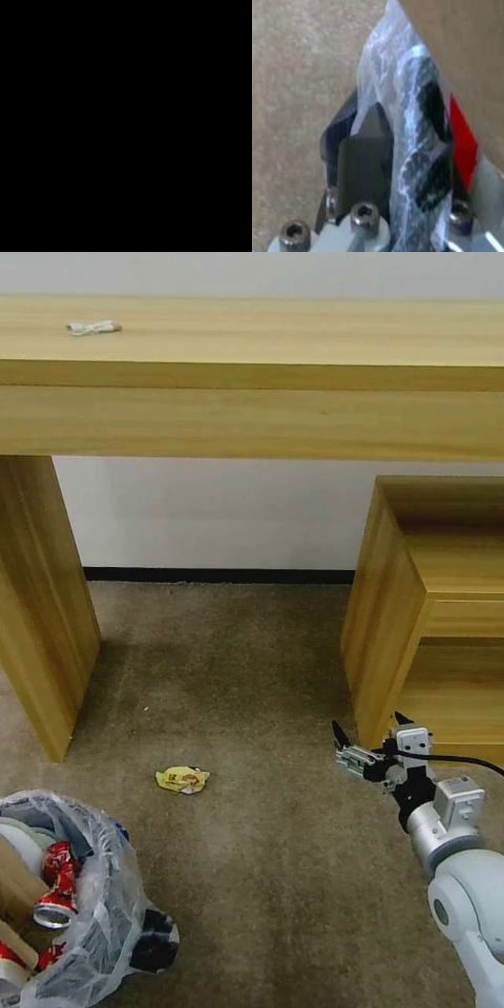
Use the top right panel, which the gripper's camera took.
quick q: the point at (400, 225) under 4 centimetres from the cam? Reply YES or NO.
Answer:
NO
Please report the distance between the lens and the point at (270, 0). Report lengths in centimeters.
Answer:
Approx. 40.8 centimetres
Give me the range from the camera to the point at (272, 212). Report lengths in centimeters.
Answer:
Approx. 36.1 centimetres
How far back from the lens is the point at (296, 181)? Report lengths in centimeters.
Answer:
Approx. 37.7 centimetres
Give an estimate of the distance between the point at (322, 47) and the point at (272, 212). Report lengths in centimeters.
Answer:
Approx. 15.8 centimetres
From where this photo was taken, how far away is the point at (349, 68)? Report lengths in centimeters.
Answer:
Approx. 42.4 centimetres
